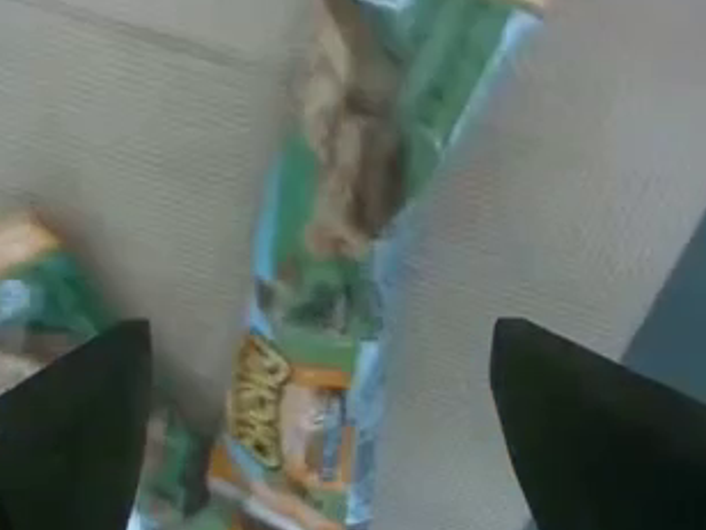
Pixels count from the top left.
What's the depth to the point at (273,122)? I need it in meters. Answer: 0.152 m
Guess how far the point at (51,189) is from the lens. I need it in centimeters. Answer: 15.8 cm
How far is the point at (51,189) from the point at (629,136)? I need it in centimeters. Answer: 12.2 cm
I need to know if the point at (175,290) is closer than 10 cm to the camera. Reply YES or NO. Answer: NO
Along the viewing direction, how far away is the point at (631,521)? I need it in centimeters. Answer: 8.0 cm
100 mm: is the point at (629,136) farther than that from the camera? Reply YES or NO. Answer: YES
